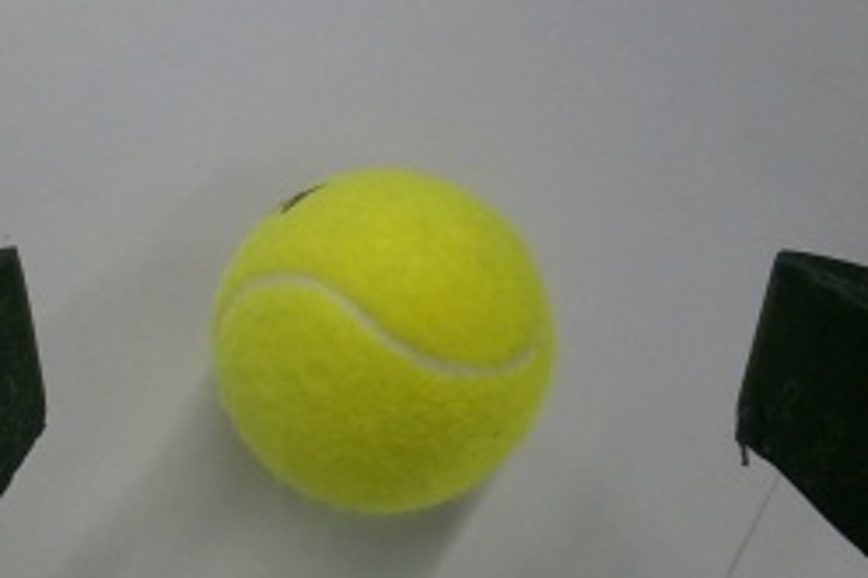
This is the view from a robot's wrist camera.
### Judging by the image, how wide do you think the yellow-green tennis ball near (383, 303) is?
6.1 centimeters

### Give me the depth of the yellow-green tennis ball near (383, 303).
12.3 centimeters

